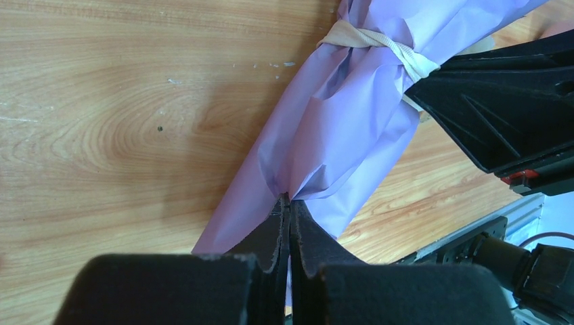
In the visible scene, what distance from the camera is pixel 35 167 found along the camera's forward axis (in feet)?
0.455

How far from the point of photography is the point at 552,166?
0.156m

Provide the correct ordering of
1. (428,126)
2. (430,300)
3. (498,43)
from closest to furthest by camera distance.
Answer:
(430,300) → (428,126) → (498,43)

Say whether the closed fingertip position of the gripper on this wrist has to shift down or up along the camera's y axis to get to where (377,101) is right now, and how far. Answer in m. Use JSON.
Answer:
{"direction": "up", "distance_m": 0.049}

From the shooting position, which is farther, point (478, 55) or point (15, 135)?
point (478, 55)

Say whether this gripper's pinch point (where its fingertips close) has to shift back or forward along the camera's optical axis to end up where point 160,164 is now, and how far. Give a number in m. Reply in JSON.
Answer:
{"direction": "forward", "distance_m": 0.021}

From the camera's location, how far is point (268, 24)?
0.619ft

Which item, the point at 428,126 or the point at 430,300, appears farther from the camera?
the point at 428,126

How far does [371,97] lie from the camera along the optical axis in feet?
0.473

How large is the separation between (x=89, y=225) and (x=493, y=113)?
0.231 meters

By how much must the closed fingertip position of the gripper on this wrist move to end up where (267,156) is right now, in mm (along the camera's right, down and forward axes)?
(-11, -22, 2)

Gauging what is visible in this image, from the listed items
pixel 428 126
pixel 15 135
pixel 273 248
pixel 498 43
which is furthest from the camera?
pixel 498 43

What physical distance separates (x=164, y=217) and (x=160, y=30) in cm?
10.7

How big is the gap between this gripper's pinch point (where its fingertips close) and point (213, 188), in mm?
66

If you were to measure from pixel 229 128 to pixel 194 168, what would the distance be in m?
0.033

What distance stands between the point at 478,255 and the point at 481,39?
0.354 meters

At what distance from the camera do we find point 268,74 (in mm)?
197

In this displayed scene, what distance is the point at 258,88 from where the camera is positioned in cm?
19.5

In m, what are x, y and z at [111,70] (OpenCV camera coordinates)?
(-0.092, -0.048, 0.147)

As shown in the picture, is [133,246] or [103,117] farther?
[133,246]

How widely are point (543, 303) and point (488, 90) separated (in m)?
0.338

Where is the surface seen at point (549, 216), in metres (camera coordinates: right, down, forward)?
(0.531, 0.105, 0.596)

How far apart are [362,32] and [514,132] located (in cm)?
10.3

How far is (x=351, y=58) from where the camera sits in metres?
0.161

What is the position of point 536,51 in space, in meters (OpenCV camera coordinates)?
(0.127, -0.059, 0.150)

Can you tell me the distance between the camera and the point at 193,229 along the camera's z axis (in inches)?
7.50

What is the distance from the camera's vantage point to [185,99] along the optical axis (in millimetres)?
170
